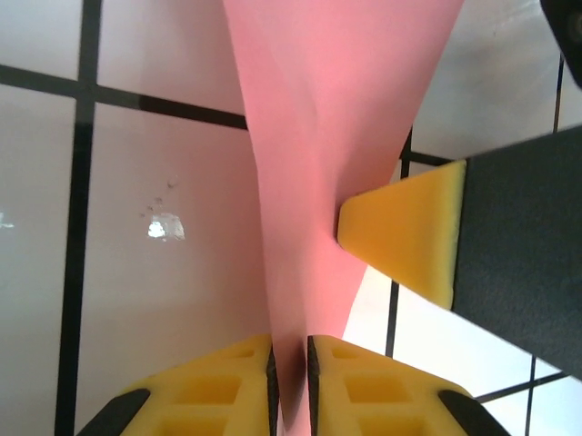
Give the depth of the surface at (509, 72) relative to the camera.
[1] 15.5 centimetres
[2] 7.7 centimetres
1
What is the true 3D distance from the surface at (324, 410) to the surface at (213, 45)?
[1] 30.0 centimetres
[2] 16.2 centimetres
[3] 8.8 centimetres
3
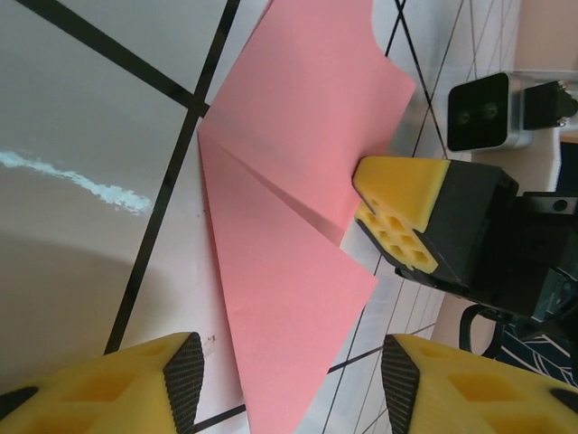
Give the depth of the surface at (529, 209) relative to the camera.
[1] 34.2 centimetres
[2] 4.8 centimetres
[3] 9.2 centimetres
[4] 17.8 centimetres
4
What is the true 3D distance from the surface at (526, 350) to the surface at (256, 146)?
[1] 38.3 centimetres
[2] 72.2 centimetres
2
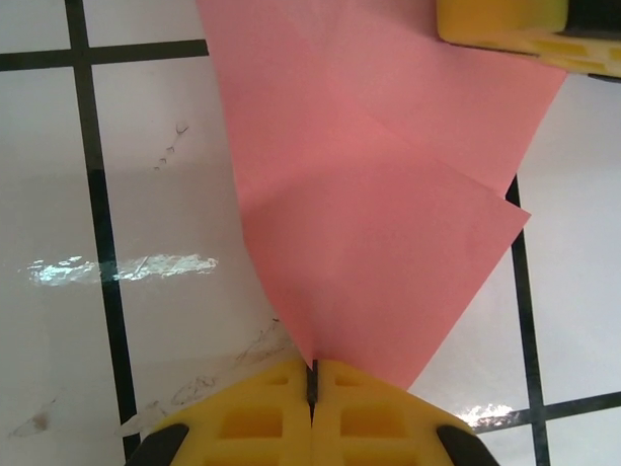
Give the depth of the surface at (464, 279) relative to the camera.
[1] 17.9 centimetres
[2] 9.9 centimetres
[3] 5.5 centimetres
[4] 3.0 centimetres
2
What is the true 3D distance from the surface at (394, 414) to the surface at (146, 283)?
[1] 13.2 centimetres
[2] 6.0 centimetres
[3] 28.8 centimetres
2
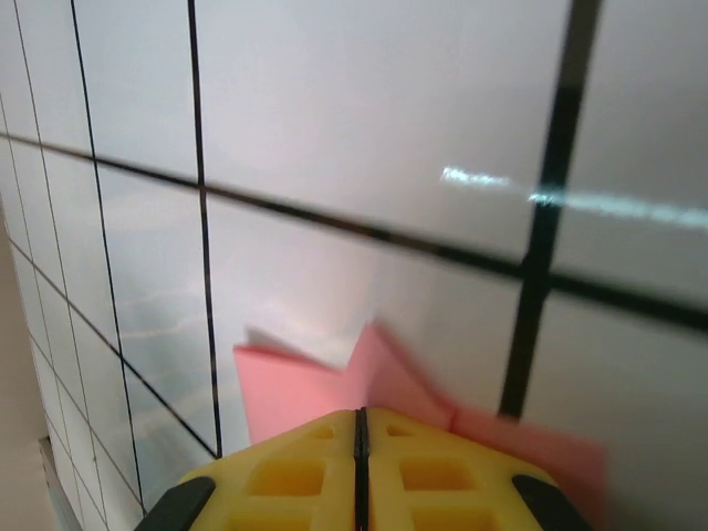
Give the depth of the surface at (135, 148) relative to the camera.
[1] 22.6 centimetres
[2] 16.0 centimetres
2
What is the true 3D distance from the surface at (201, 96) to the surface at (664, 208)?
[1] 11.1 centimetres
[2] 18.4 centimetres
1
